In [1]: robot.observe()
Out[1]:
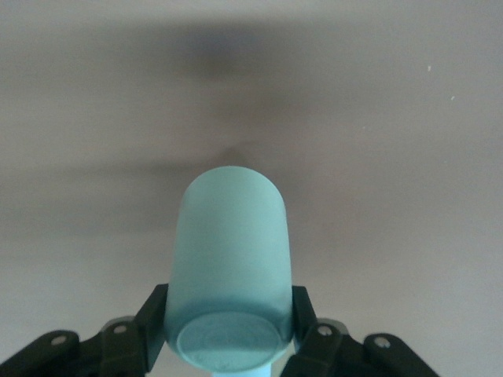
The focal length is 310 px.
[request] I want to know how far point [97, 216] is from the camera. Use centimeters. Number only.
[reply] 26.4
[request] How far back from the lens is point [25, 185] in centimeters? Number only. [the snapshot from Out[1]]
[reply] 24.4
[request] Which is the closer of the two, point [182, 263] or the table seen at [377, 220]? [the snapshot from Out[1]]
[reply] point [182, 263]
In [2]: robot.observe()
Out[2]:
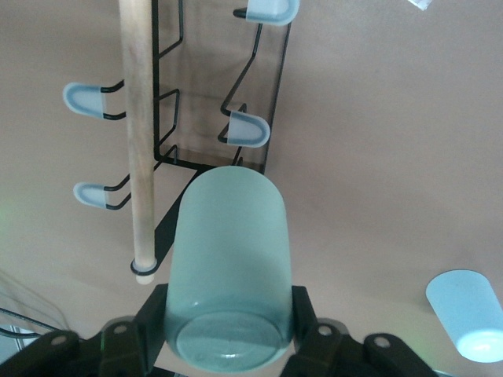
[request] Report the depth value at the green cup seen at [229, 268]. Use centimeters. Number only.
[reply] 13.0
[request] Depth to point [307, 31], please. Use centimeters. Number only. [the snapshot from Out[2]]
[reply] 27.8
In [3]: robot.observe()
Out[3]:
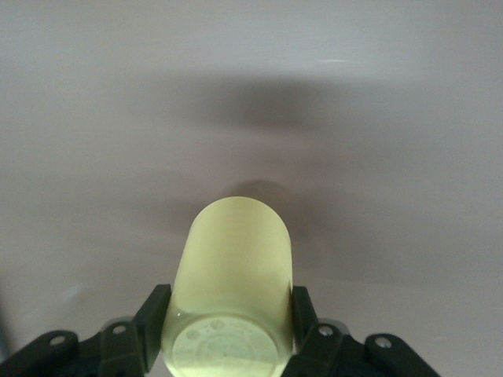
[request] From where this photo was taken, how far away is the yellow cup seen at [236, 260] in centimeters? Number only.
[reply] 14.0
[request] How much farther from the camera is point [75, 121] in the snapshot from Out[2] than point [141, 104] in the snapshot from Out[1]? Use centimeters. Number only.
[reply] 14.7
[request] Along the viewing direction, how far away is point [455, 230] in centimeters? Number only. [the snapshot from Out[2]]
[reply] 35.9
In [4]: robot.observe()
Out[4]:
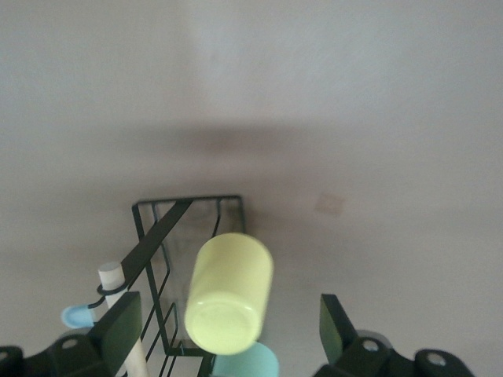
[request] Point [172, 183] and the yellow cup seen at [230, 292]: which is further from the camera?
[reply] point [172, 183]
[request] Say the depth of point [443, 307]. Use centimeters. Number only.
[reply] 37.2
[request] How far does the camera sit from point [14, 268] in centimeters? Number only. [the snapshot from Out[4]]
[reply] 40.6
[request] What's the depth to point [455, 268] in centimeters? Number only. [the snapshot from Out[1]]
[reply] 32.2
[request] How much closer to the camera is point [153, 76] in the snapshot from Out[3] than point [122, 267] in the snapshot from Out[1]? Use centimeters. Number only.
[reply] 7.1
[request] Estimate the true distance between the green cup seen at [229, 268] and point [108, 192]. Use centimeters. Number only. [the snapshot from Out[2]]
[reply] 14.2
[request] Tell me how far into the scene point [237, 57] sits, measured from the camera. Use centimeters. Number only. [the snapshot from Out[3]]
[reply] 21.6
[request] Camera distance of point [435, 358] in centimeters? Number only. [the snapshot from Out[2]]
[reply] 48.1
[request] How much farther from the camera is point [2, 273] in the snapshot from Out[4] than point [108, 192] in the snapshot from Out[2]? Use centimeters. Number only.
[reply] 18.3
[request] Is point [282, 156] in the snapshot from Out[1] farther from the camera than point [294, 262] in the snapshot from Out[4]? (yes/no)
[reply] No
